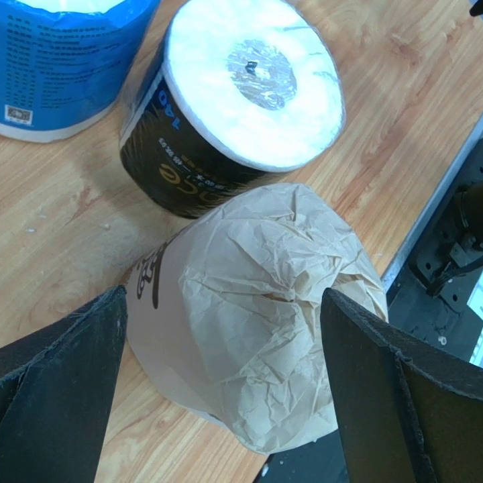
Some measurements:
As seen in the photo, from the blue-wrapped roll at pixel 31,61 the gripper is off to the right.
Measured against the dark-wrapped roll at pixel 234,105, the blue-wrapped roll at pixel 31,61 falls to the left in the image.
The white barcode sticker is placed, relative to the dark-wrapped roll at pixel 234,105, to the left in this shot.
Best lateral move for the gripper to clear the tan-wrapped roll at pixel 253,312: left.
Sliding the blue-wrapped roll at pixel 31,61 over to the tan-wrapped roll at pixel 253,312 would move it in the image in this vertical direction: down.
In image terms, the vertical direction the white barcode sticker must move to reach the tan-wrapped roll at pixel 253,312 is down.
